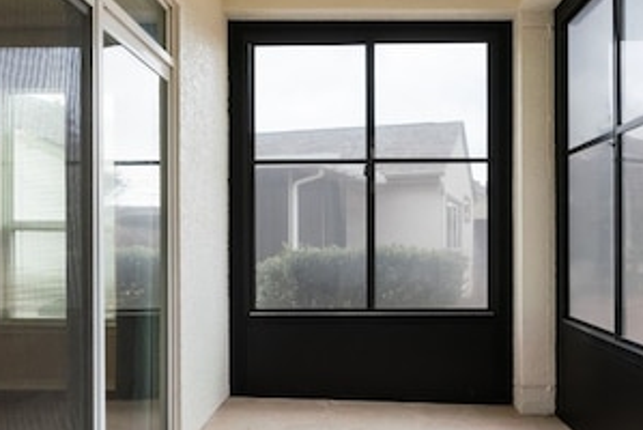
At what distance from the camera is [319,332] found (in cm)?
473

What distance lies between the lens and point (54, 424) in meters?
2.21

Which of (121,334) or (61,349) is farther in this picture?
(121,334)

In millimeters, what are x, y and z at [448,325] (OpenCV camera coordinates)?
(942, 821, 4653)

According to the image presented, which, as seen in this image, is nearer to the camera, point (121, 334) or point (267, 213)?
point (121, 334)

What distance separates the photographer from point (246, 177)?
189 inches

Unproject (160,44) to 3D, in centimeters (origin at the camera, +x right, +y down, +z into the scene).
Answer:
(-83, -89, 342)

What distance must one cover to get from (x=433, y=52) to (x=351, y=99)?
2.30ft

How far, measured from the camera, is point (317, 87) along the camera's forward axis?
15.9 ft

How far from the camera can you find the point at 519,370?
443 centimetres

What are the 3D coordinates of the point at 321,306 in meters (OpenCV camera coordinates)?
(0.01, 0.69, 4.80)

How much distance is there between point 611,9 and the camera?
11.6 ft

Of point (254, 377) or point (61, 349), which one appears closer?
point (61, 349)

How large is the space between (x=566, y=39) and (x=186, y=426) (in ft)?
11.4

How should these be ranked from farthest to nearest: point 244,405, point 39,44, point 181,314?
point 244,405 > point 181,314 > point 39,44

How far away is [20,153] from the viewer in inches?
80.2

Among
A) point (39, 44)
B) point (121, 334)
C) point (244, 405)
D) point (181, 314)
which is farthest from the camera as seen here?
point (244, 405)

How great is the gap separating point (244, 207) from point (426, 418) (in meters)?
2.00

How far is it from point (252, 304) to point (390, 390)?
121 cm

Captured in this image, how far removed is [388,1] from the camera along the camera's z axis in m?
4.52

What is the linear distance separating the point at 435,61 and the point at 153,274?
8.83ft

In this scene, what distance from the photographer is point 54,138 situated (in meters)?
2.24

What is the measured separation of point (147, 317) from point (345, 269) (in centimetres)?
192
